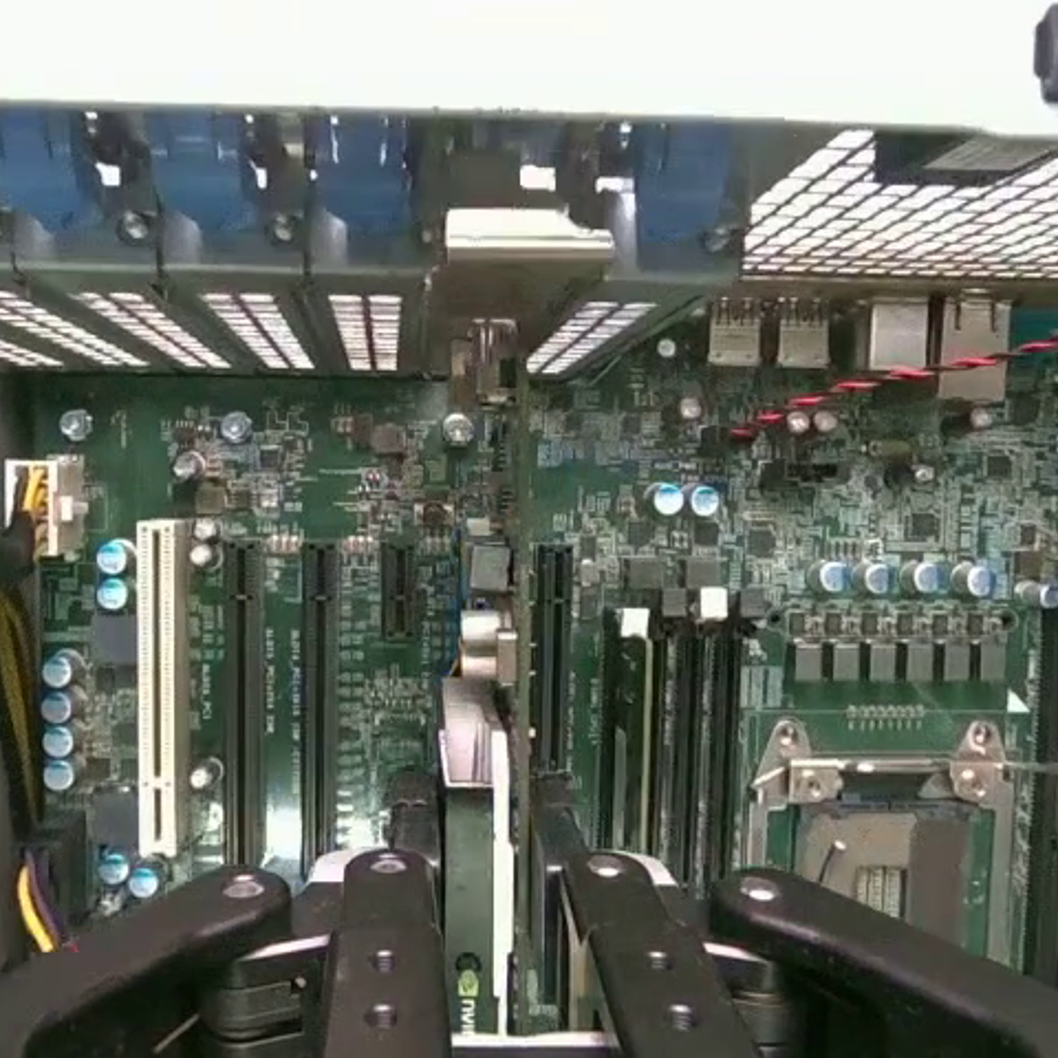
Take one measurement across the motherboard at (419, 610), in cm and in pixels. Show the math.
True span ≈ 27.7 cm
Opposite edges: (41, 590), (1045, 645)
Apparent span = sqrt((1045 - 41)^2 + (645 - 590)^2) = 1006 px
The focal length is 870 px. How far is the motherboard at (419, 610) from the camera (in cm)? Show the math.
Depth = focal length * true span / apparent span = 870 * 27.7 / 1006 = 24.0 cm
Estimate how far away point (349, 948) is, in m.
0.086
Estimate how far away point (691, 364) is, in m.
0.232
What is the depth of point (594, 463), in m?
0.234
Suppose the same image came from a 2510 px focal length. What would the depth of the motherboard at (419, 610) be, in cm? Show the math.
Depth = focal length * true span / apparent span = 2510 * 27.7 / 1006 = 69.1 cm
